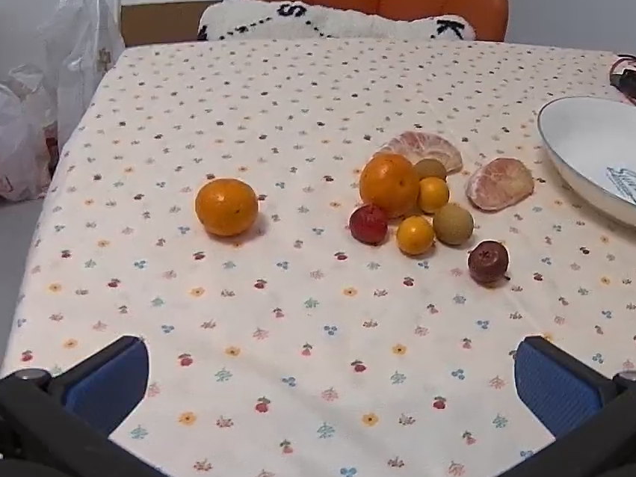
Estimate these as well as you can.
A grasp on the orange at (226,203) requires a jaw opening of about 40 millimetres.
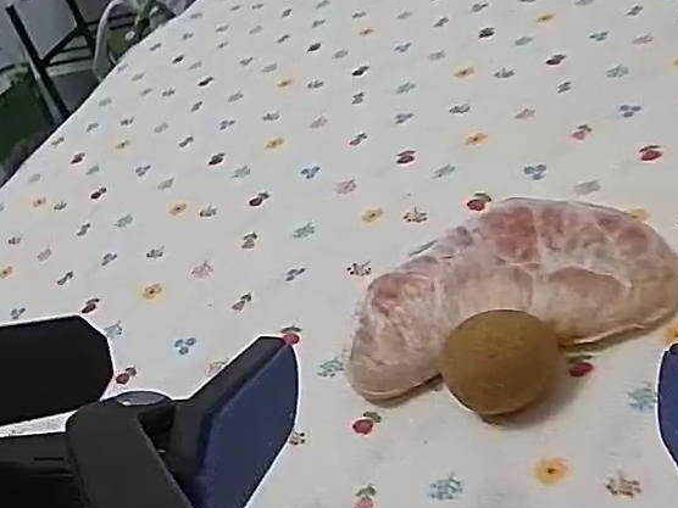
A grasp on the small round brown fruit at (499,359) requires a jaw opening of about 28 millimetres.
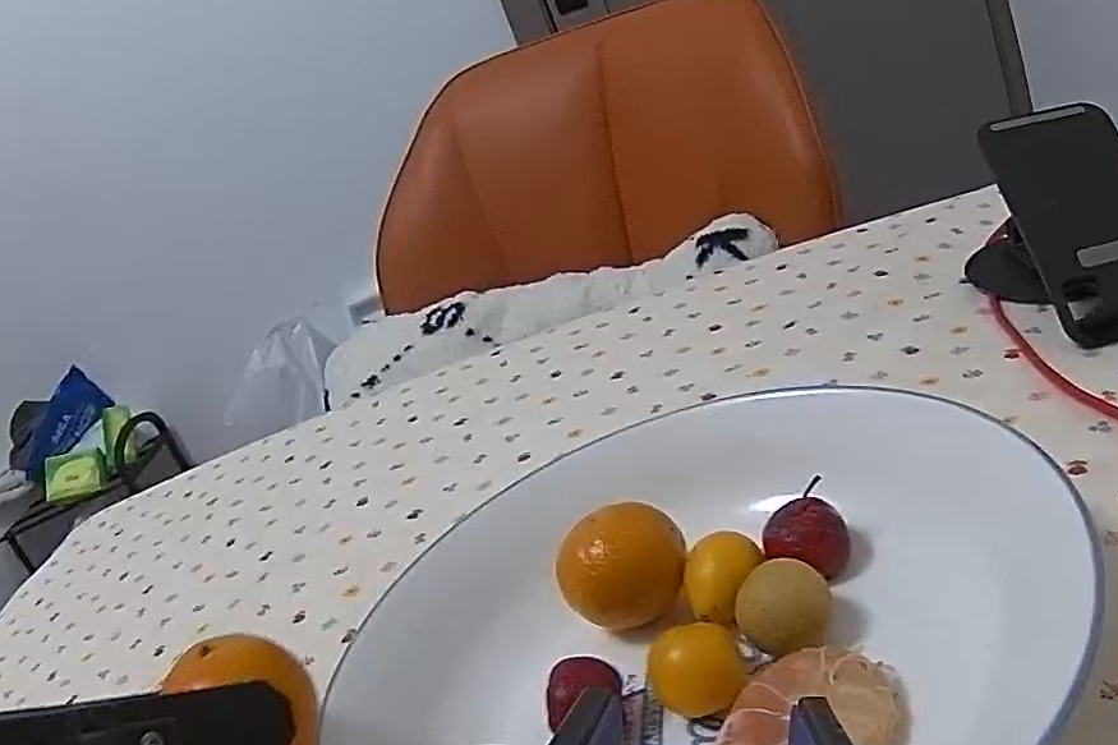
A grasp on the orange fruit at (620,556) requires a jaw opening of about 37 millimetres.
